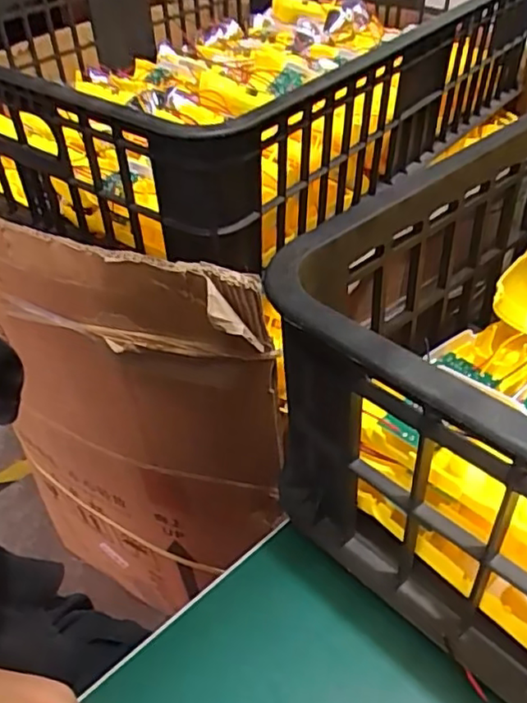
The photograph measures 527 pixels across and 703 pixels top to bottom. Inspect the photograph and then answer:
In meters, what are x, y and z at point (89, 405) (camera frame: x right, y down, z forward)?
(-0.163, 0.052, 0.577)

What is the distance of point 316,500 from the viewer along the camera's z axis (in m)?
0.302

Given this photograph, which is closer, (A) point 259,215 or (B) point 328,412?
(B) point 328,412

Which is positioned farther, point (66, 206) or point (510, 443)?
point (66, 206)

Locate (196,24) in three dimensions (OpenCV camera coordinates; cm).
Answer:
(-8.2, -39.9, 80.0)

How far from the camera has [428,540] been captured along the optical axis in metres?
0.260

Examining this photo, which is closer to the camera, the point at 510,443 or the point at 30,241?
the point at 510,443

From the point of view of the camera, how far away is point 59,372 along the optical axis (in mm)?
563

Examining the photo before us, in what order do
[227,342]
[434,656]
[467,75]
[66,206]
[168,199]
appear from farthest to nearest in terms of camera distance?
[467,75], [66,206], [227,342], [168,199], [434,656]

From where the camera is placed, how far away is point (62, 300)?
0.477m

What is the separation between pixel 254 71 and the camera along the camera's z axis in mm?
597

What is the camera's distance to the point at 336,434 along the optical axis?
0.826 ft

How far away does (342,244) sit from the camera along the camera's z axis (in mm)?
258

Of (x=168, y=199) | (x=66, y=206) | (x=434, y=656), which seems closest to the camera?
(x=434, y=656)

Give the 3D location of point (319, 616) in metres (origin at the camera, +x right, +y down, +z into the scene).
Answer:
(0.026, 0.121, 0.270)

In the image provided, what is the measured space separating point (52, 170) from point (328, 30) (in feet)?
1.330

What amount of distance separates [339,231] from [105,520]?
61.6 centimetres

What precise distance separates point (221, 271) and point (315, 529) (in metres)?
0.188

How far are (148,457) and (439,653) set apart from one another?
399mm

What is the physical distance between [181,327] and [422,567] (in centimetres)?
25.7

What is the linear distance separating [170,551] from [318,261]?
1.826ft

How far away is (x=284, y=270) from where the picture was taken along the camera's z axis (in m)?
0.232

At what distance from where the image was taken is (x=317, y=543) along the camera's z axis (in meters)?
0.290
